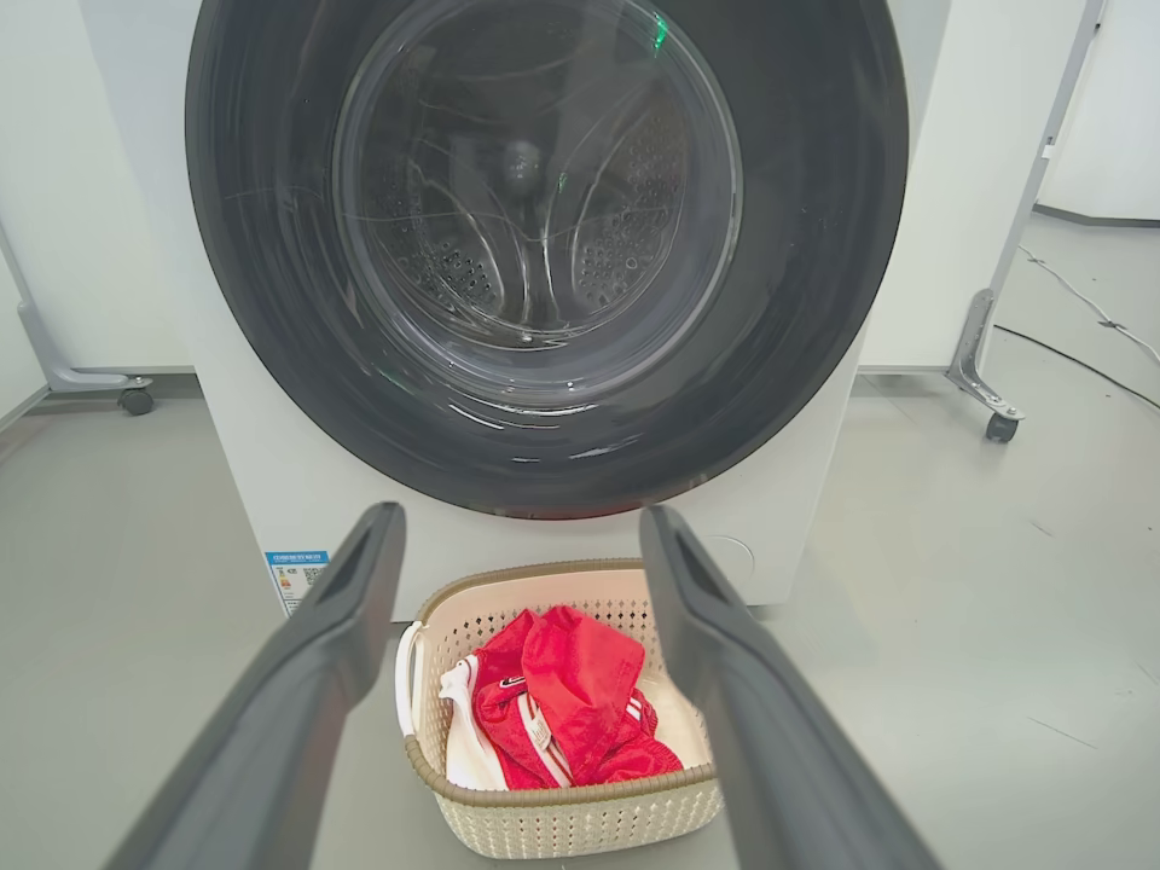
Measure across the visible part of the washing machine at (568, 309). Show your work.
True size ≈ 51.6 cm
Edge pixels: (174, 309), (868, 309)
Size in the image = 868 - 174 = 694 px
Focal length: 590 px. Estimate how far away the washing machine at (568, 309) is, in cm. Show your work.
Depth = focal length · true size / size in the image = 590 · 51.6 / 694 = 43.9 cm
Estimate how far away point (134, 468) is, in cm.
98.3
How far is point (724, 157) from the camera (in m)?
0.42
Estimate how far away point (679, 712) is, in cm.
58.3
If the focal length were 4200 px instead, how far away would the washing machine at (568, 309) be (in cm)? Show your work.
Depth = focal length · true size / size in the image = 4200 · 51.6 / 694 = 312.3 cm
